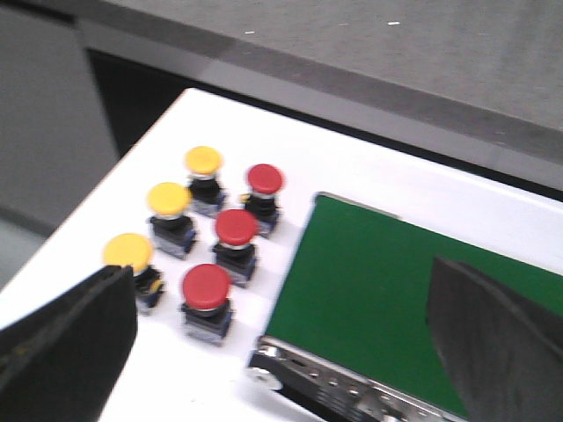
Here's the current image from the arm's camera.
**Question:** Set the gripper width for the red button at column 206, row 285: how wide is it? Round it.
**Answer:** 3 cm wide.

